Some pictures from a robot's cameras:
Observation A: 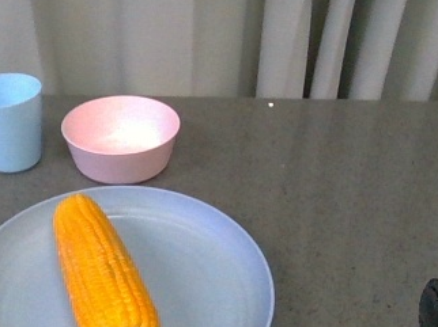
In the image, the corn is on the left.
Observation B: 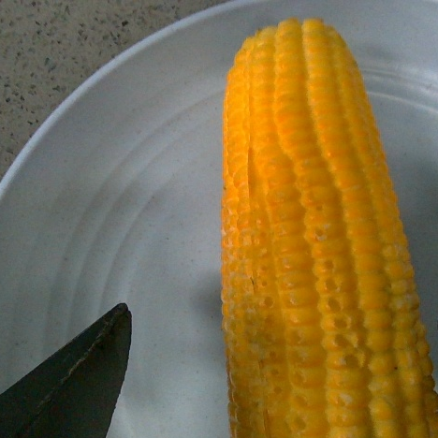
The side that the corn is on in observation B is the right.
